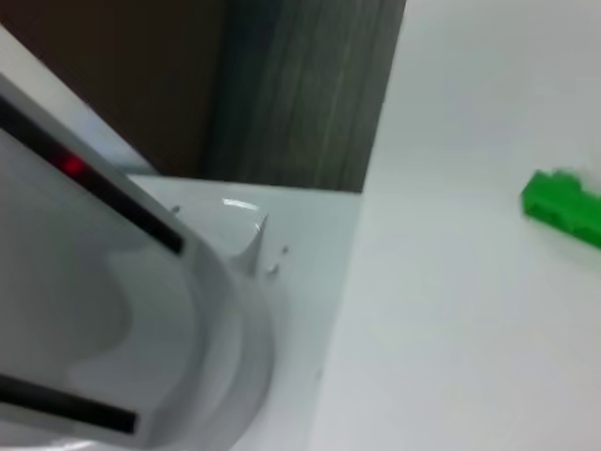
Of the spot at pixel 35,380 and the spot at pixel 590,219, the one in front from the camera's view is the spot at pixel 590,219.
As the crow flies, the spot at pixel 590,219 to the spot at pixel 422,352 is 6.4 centimeters.
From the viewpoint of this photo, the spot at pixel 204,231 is 94.8 centimeters away.
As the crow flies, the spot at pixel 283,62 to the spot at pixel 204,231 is 43.2 centimeters.
